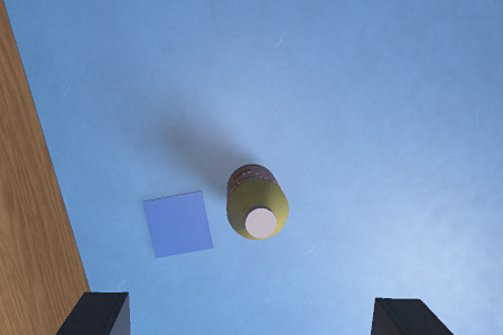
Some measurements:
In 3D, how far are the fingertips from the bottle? 0.308 m
